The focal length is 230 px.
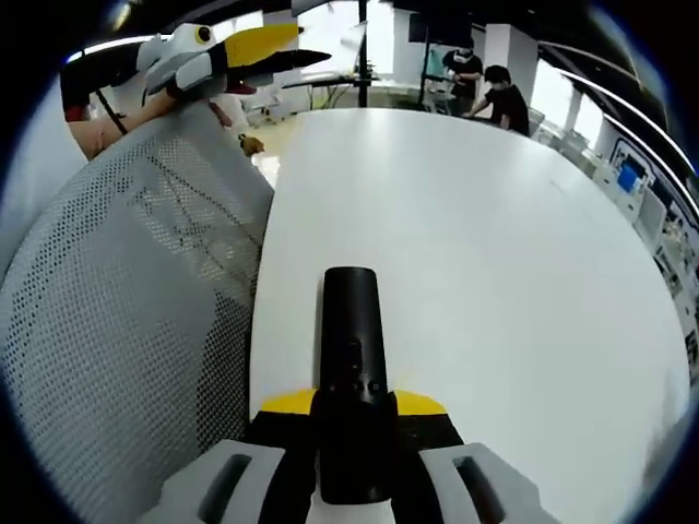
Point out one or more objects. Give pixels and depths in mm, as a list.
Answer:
- black remote control (352, 377): 107 mm
- white tabletop (492, 250): 193 mm

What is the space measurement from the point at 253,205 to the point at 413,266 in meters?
0.17

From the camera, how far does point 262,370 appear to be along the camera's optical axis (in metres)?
0.13

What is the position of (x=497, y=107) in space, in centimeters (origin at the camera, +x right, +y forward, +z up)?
(136.9, 135.8, 159.7)

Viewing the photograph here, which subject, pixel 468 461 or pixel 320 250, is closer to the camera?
pixel 468 461

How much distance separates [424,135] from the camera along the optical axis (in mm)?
404

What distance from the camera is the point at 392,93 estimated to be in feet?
5.32

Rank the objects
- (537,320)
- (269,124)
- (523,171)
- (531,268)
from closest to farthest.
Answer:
(537,320), (531,268), (523,171), (269,124)

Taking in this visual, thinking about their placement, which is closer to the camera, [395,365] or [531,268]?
[395,365]

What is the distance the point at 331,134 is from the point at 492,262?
380mm

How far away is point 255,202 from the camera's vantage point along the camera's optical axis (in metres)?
0.23

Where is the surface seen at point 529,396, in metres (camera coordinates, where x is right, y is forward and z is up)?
(0.126, 0.110, -0.083)

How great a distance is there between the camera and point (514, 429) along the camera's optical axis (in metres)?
0.10

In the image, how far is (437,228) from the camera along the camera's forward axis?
21.1 centimetres

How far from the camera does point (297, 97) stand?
2.84m

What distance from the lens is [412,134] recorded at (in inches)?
15.82

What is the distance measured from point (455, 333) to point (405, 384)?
5.1 centimetres

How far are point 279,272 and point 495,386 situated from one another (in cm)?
18.0
